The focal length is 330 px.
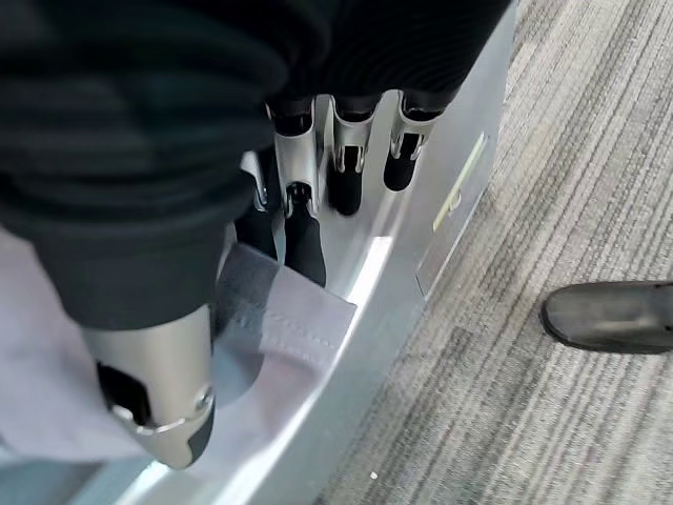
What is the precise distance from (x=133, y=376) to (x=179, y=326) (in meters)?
0.014

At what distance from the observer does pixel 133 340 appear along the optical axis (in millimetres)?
60

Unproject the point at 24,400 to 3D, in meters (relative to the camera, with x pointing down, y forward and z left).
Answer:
(0.034, 0.084, 0.075)

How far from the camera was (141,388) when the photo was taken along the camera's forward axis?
0.067m

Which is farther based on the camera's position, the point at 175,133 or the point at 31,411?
the point at 31,411

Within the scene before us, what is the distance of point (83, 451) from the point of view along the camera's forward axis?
0.292 feet

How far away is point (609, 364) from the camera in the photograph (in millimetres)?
334

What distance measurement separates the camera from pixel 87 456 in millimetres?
90

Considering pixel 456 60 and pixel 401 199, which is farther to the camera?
pixel 401 199

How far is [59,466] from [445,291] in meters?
0.376

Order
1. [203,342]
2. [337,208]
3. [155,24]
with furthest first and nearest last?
1. [337,208]
2. [203,342]
3. [155,24]

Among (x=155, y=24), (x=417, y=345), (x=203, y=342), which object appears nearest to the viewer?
(x=155, y=24)

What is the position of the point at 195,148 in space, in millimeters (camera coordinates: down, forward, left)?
(-17, 49, 18)

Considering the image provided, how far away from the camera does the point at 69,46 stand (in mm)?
38

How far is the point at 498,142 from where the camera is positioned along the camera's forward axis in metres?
0.432

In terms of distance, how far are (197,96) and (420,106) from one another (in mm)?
84

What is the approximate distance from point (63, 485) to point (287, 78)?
0.134 metres

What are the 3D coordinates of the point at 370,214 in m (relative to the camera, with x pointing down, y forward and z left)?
(-0.027, 0.168, -0.026)

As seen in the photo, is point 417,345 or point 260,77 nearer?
point 260,77

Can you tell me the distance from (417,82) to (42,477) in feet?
0.502

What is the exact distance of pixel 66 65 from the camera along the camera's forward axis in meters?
0.039

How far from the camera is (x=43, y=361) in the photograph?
85mm

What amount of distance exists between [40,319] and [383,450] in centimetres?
36.3
